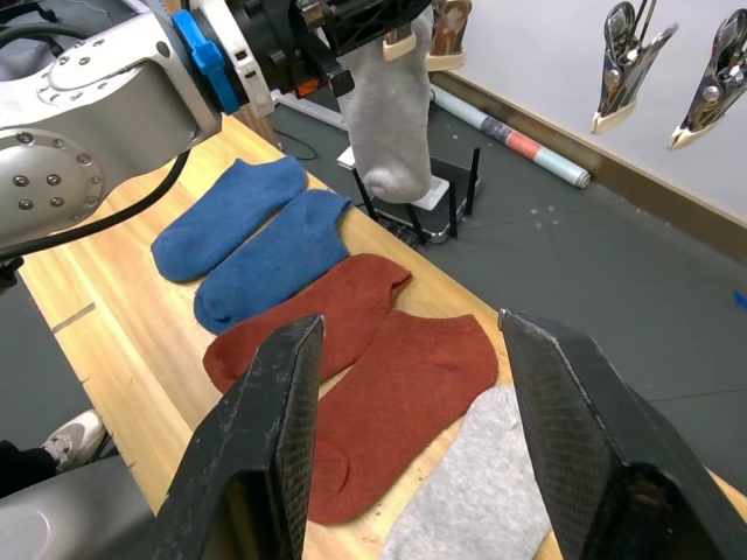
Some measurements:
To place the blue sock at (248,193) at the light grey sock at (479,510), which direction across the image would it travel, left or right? Right
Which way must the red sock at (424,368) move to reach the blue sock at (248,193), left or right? Left
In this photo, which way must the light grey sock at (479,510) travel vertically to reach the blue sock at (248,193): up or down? Up
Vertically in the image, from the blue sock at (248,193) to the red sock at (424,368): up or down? Down
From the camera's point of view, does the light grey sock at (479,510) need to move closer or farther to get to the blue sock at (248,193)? Farther
